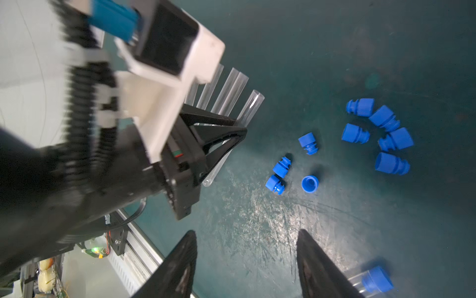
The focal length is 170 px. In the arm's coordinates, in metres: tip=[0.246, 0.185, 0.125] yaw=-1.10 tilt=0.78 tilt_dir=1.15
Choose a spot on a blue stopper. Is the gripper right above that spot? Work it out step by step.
Blue stopper: at (389, 164)
Going straight down, the gripper lands at: (298, 203)
Offset right in the image ≈ 0.082 m
Offset up in the image ≈ 0.041 m
Image right, in the arm's axes = (cos(yaw), sin(yaw)) = (cos(-1.10), sin(-1.10)) = (0.454, -0.891)
Image up, in the arm's axes = (-sin(yaw), cos(yaw)) = (0.891, 0.454)
Move = offset right * image right + offset up * image up = 0.082 * (0.454, -0.891) + 0.041 * (0.891, 0.454) = (0.074, -0.054) m
Goal = tip + move = (0.246, 0.185) + (0.074, -0.054) = (0.320, 0.131) m
Length of the move = sqrt(0.074^2 + (-0.054)^2) = 0.092 m
Lined up (within 0.02 m)? 0.092 >= 0.02, so no
